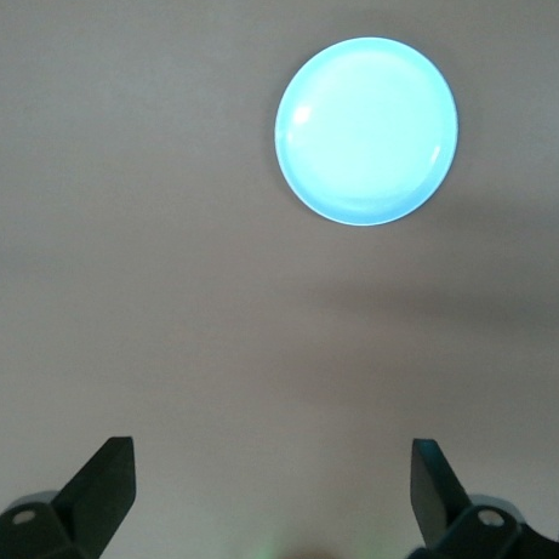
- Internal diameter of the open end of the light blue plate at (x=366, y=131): 17.4 cm
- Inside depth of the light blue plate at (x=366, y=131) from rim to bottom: 1.0 cm
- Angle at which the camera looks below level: 74 deg
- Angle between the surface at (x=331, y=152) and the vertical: 89 deg
